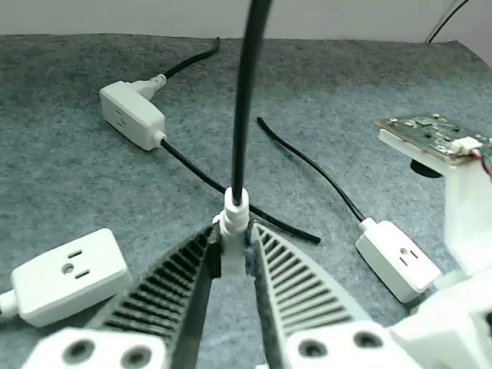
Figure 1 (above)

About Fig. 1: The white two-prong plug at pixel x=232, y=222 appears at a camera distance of 0.123 meters.
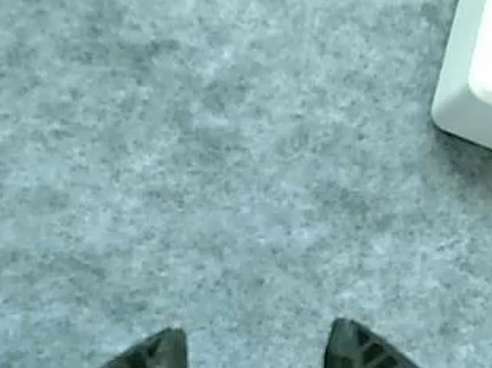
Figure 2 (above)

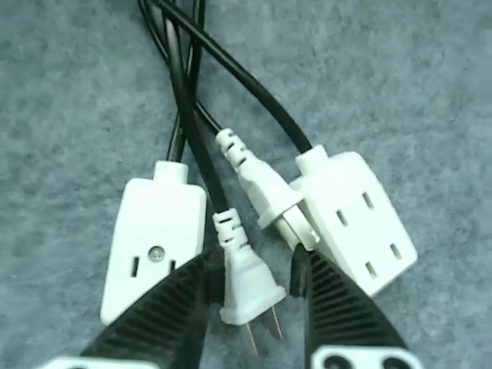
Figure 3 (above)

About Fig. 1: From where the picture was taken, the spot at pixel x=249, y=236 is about 0.128 meters away.
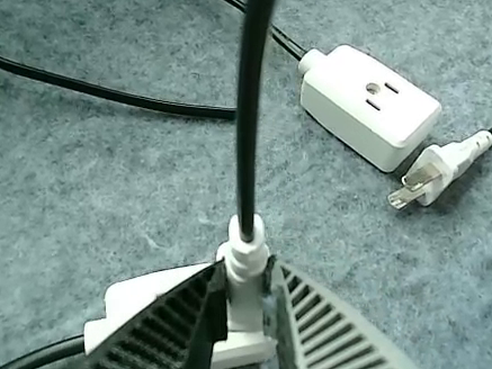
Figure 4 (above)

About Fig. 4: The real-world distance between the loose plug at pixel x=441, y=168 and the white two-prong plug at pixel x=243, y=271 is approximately 0.089 meters.
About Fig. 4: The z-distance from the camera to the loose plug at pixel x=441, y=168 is 0.174 meters.
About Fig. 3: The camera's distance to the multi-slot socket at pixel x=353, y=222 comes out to 0.128 meters.
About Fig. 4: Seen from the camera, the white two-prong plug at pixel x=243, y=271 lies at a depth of 0.125 meters.
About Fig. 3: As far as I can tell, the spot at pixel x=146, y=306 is 0.091 meters from the camera.
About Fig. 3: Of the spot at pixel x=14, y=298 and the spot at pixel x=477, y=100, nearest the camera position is the spot at pixel x=14, y=298.
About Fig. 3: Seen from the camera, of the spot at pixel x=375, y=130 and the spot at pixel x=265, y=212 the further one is the spot at pixel x=375, y=130.
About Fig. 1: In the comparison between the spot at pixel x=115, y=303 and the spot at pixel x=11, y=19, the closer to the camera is the spot at pixel x=115, y=303.
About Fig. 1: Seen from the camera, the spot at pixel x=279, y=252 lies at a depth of 0.111 meters.
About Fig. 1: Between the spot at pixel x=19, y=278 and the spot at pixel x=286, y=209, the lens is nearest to the spot at pixel x=19, y=278.
